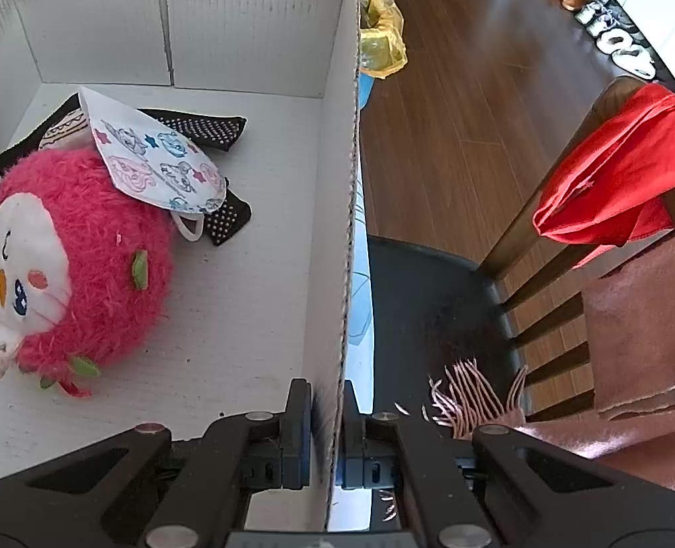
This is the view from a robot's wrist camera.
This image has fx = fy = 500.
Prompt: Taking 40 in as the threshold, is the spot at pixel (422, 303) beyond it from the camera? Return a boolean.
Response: false

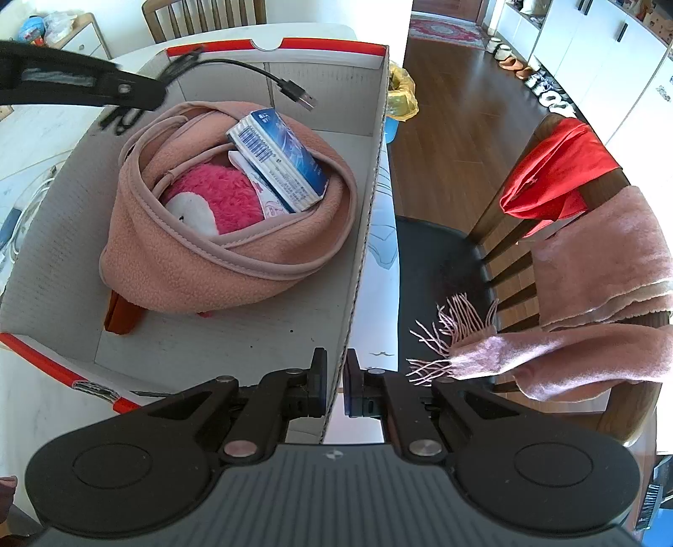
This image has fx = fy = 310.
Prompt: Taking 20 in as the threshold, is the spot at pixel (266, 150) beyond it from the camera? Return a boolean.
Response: false

